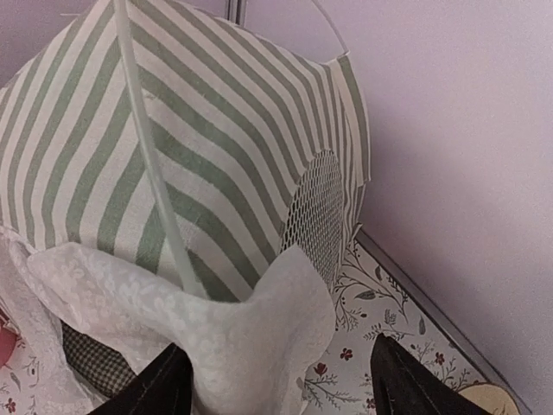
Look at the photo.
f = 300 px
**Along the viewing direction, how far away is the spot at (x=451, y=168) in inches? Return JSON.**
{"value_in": 12.5}

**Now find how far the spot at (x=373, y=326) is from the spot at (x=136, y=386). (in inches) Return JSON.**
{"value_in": 14.4}

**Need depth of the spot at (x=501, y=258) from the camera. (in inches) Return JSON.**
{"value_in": 11.5}

